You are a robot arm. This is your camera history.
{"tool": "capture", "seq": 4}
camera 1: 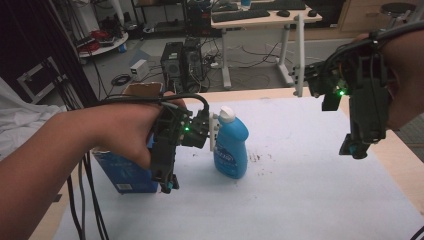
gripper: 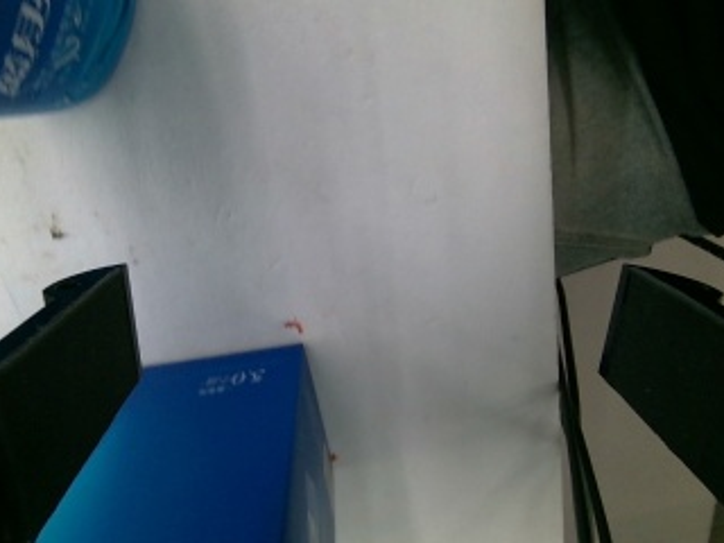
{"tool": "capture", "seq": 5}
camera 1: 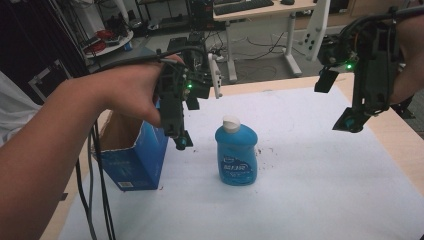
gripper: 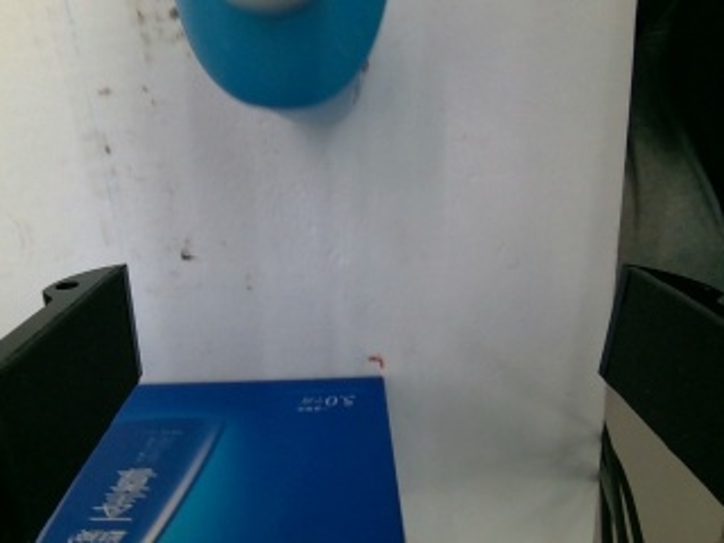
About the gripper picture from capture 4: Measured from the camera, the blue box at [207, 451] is 20.5 cm away.
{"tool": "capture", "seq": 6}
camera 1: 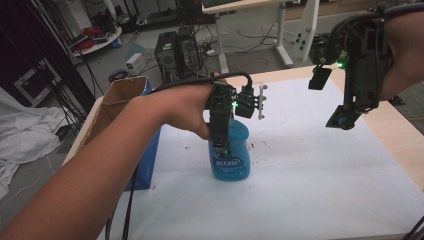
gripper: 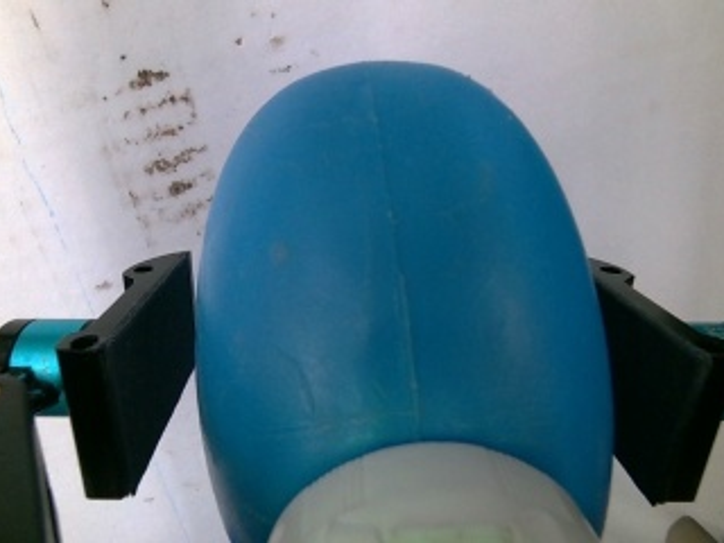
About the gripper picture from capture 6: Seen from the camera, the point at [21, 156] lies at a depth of 19.8 cm.
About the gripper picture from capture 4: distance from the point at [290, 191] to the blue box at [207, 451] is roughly 12.9 cm
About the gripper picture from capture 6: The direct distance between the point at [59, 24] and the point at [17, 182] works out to 6.9 cm.
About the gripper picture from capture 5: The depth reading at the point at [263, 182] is 28.2 cm.
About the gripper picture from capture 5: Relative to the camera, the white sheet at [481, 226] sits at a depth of 29.4 cm.
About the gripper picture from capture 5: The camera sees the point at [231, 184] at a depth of 28.1 cm.
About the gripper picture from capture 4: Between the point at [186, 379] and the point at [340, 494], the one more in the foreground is the point at [186, 379].
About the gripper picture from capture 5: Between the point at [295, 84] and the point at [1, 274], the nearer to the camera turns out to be the point at [295, 84].
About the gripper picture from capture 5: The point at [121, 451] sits 24.6 cm from the camera.
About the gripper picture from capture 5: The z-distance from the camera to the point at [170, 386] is 31.3 cm.
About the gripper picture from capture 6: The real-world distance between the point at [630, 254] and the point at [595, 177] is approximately 4.0 cm.
